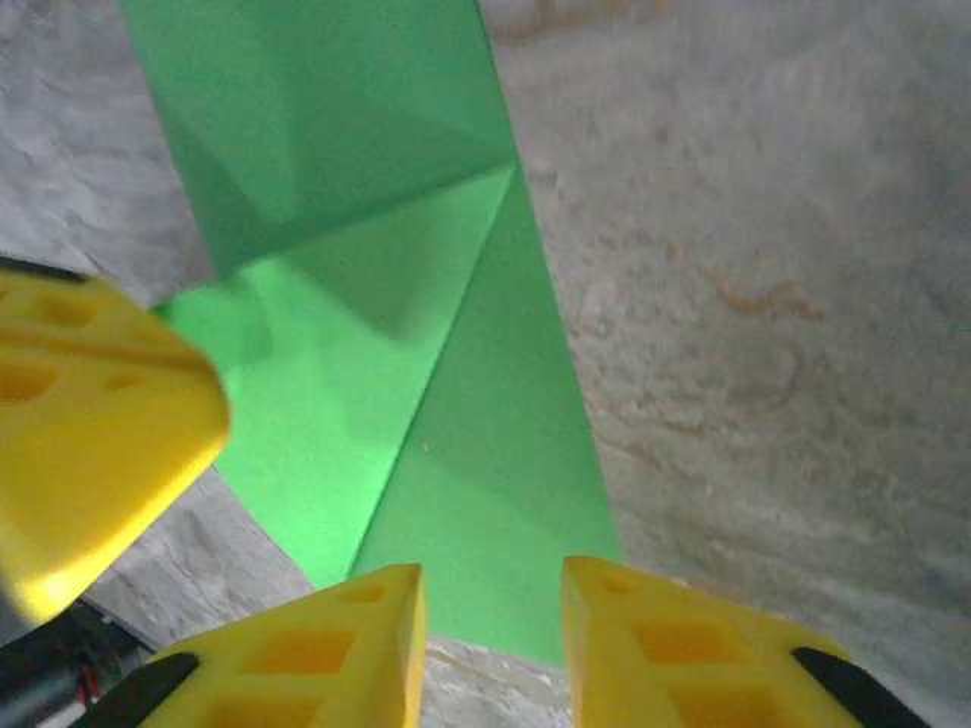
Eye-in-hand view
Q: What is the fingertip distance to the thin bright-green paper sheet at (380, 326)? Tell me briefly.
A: The gap is 0.058 metres.
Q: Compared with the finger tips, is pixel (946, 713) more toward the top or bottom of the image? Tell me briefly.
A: Pixel (946, 713) is nearer the bottom of the image than the finger tips.
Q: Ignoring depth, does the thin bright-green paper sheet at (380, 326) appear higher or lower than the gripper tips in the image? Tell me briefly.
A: In the image, the thin bright-green paper sheet at (380, 326) appears higher than the gripper tips.
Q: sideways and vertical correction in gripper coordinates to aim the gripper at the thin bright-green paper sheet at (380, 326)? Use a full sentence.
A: It's 0.023 metres left and 0.026 metres up in the gripper's frame.
